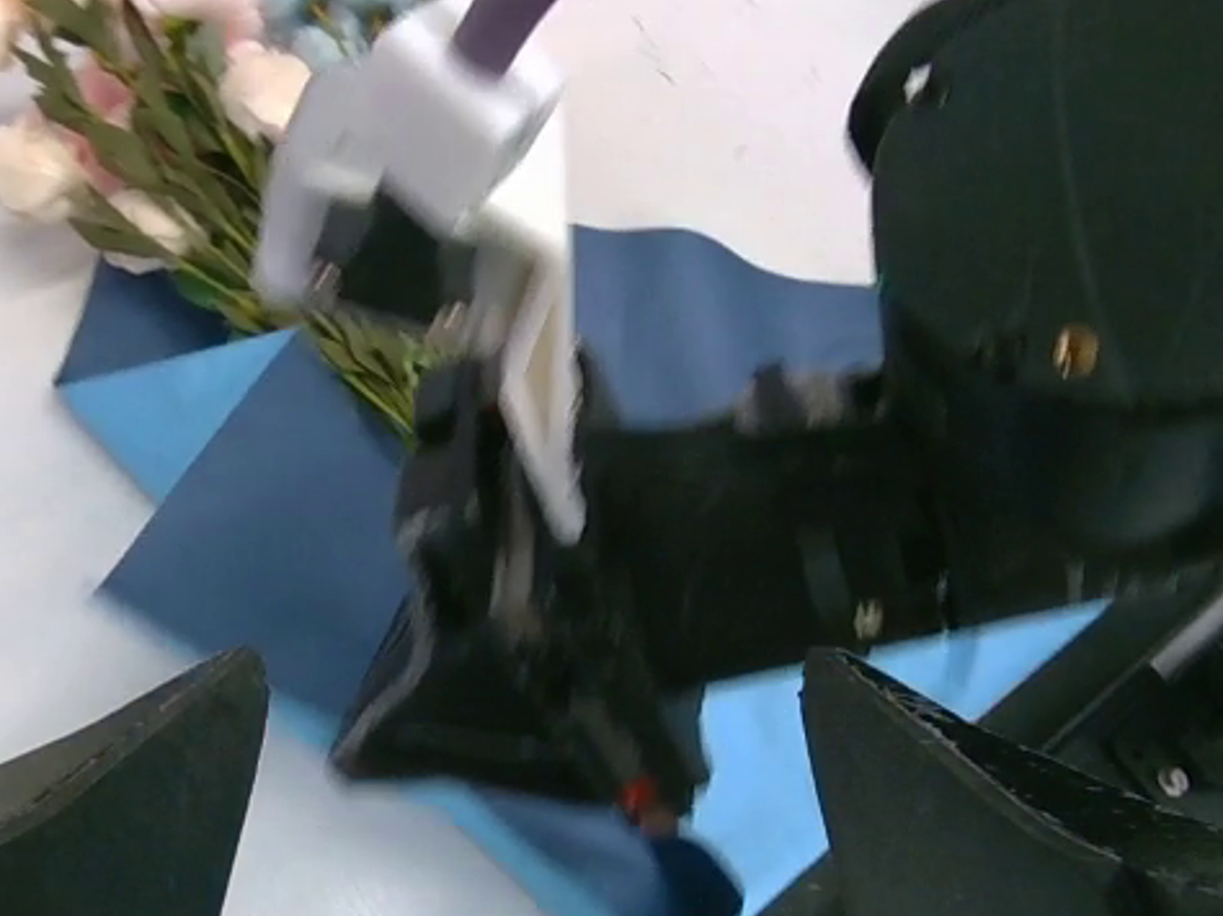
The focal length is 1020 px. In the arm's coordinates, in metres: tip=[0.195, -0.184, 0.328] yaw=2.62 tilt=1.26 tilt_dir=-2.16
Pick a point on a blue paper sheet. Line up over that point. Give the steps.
Blue paper sheet: at (264, 550)
Going straight down, the gripper lands at: (449, 778)
Offset right in the picture ≈ -0.062 m
Offset up in the picture ≈ 0.112 m
Picture right, in the arm's axes = (cos(yaw), sin(yaw)) = (cos(2.62), sin(2.62)) = (-0.867, 0.498)
Picture up, in the arm's axes = (-sin(yaw), cos(yaw)) = (-0.498, -0.867)
Move = offset right × picture right + offset up × picture up = -0.062 × (-0.867, 0.498) + 0.112 × (-0.498, -0.867) = (-0.002, -0.128) m
Goal = tip + move = (0.195, -0.184) + (-0.002, -0.128) = (0.193, -0.312) m
Distance to move = √((-0.002)² + (-0.128)²) = 0.128 m
Lined up already (within 0.02 m)? 0.128 ≥ 0.02, so no
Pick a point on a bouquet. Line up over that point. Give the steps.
Bouquet: at (166, 52)
Going straight down, the gripper lands at: (449, 778)
Offset right in the picture ≈ -0.128 m
Offset up in the picture ≈ 0.338 m
Picture right, in the arm's axes = (cos(yaw), sin(yaw)) = (cos(2.62), sin(2.62)) = (-0.867, 0.498)
Picture up, in the arm's axes = (-sin(yaw), cos(yaw)) = (-0.498, -0.867)
Move = offset right × picture right + offset up × picture up = -0.128 × (-0.867, 0.498) + 0.338 × (-0.498, -0.867) = (-0.057, -0.357) m
Goal = tip + move = (0.195, -0.184) + (-0.057, -0.357) = (0.138, -0.541) m
Distance to move = √((-0.057)² + (-0.357)²) = 0.362 m
Lined up already (within 0.02 m)? 0.362 ≥ 0.02, so no
